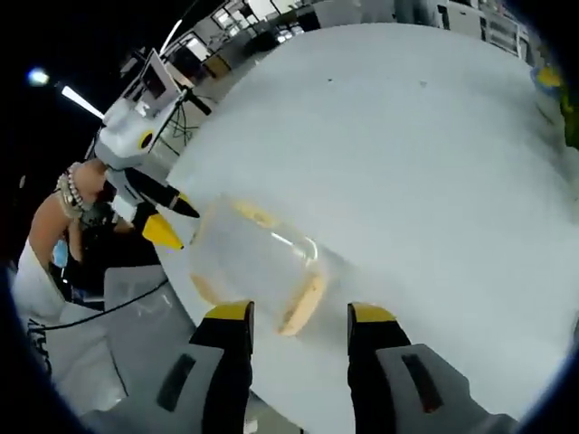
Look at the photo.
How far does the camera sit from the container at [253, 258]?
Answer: 27.5 centimetres
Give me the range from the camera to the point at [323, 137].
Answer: 29.6 centimetres
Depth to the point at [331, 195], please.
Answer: 25.3 centimetres
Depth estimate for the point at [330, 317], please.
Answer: 19.7 centimetres
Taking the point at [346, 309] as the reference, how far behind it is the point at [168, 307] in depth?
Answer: 14.2 centimetres
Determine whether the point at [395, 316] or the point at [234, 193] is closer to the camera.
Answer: the point at [395, 316]
